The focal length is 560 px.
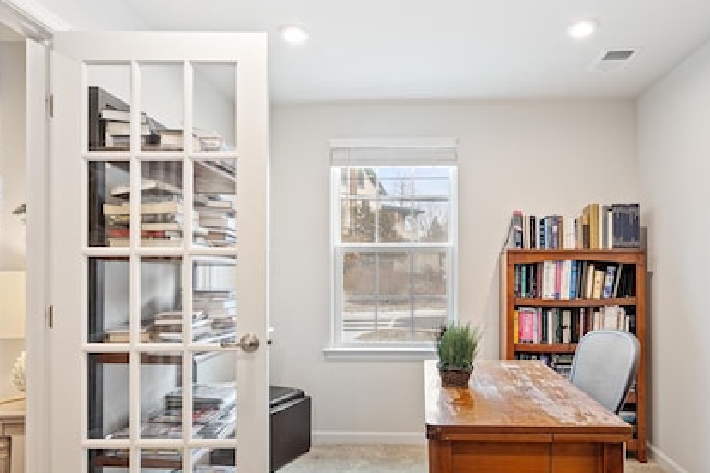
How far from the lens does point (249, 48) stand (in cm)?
203

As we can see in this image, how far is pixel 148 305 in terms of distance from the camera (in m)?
2.04

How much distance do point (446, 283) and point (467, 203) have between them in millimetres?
582

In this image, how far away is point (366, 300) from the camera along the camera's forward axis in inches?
155

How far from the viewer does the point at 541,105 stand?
12.5 ft

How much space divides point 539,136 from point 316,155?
157 centimetres

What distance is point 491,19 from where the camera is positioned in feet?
8.69

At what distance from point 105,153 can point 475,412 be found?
61.2 inches

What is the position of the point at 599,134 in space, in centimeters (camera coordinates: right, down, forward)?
(170, -71, 375)

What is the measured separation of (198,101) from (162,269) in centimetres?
61

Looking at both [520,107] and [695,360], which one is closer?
[695,360]

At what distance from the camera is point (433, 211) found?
391 cm

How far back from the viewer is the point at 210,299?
2.04 m

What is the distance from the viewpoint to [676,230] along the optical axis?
3119mm

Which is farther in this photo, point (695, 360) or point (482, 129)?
point (482, 129)

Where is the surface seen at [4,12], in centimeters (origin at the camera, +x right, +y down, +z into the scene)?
(-112, -72, 193)

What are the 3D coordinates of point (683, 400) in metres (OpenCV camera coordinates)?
(1.87, 0.93, 2.97)

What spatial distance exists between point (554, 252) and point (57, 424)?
2.79 metres

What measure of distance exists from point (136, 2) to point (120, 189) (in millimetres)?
1043

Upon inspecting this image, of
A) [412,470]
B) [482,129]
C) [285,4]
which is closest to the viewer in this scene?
[285,4]

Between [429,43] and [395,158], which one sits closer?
[429,43]

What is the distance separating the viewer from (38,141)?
208 cm

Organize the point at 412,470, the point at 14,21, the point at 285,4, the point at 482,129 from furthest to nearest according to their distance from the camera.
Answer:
the point at 482,129 → the point at 412,470 → the point at 285,4 → the point at 14,21
